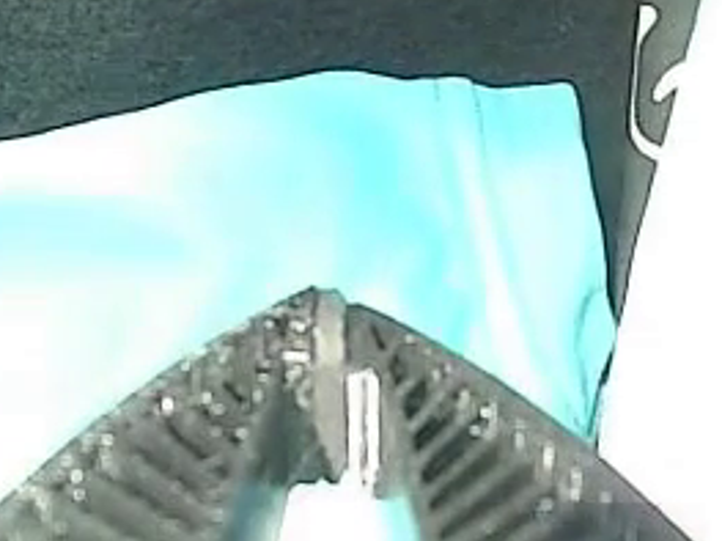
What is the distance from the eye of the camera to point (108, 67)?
0.237 meters

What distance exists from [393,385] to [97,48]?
0.449 feet

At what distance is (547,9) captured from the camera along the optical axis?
0.758ft

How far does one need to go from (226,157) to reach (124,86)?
2.4 centimetres

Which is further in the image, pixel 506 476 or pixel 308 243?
pixel 308 243

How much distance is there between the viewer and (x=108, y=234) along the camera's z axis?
0.238 meters

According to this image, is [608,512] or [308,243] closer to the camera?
[608,512]

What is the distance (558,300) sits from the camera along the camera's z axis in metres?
0.237

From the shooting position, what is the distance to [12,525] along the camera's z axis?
0.327ft

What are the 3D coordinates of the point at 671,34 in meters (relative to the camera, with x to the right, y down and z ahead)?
(0.052, -0.039, 0.205)

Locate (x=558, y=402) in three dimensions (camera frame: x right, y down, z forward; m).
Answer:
(0.037, 0.025, 0.238)

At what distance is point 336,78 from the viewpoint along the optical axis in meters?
0.234

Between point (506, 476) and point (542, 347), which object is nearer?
point (506, 476)

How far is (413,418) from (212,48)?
0.136 metres

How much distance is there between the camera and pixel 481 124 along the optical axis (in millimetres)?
234

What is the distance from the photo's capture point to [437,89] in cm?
23.4

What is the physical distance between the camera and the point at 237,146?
236 millimetres

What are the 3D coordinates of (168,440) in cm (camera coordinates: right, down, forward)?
(-1.7, 1.5, 11.3)

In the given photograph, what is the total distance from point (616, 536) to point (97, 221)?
157 mm

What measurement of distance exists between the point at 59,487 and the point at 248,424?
19mm
